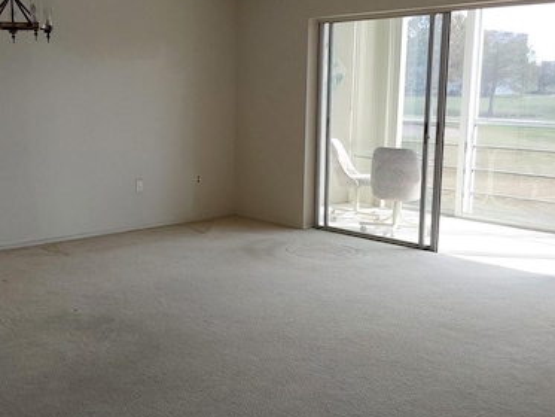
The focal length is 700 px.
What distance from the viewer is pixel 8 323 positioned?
4.11 m

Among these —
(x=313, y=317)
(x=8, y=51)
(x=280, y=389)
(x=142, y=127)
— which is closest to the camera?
(x=280, y=389)

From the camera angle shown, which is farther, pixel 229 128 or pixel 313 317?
pixel 229 128

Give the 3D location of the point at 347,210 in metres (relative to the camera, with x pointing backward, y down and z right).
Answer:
(-6.95, 0.02, 0.67)

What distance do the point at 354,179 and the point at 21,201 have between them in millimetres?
3091

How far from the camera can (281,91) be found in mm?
6898

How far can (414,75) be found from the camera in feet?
20.2

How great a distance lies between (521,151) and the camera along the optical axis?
725 cm

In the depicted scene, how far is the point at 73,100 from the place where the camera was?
19.9ft

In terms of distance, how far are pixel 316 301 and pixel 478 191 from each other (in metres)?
3.60

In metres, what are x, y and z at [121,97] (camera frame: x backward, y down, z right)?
(-6.41, -1.03, -1.45)

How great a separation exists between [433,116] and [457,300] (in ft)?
6.03

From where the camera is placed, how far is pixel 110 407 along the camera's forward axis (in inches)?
123

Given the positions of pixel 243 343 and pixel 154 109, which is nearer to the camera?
pixel 243 343

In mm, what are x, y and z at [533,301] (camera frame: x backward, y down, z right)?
(-4856, 616, 1680)

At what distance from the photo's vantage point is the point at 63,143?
6.07m

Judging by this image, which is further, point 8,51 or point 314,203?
point 314,203

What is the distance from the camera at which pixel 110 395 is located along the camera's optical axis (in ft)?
10.6

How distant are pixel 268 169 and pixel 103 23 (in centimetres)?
217

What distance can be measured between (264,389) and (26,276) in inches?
99.5

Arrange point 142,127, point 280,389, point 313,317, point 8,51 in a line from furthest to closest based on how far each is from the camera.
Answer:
point 142,127
point 8,51
point 313,317
point 280,389

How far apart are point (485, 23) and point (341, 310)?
4127 millimetres

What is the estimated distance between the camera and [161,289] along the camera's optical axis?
4.86 metres
